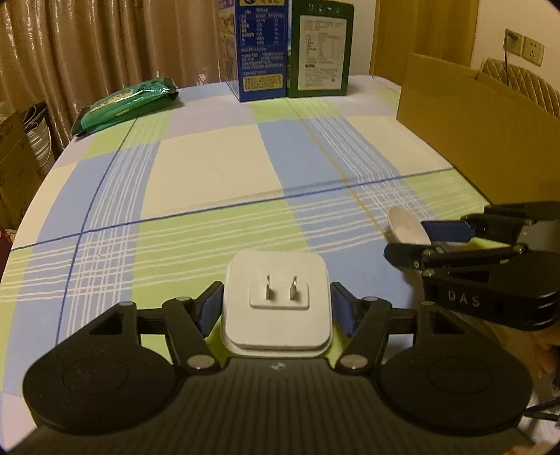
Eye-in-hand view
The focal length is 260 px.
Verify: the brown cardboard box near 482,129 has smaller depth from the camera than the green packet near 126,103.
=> Yes.
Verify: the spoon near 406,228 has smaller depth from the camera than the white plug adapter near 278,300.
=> No.
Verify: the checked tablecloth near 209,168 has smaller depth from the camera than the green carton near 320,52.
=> Yes.
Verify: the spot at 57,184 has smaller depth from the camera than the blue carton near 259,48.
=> Yes.
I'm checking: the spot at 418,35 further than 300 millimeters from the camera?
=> Yes.
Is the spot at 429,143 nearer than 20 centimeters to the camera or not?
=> No.
